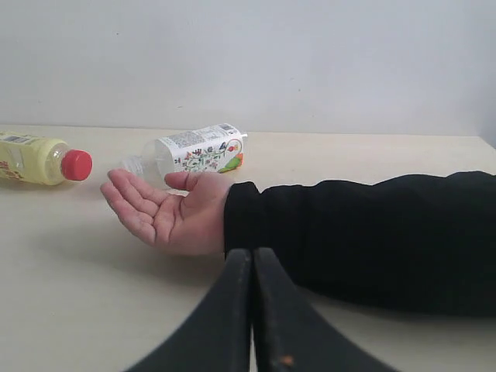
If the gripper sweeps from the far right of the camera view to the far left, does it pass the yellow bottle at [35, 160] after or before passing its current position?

after

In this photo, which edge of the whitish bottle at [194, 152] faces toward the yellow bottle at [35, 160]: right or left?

left

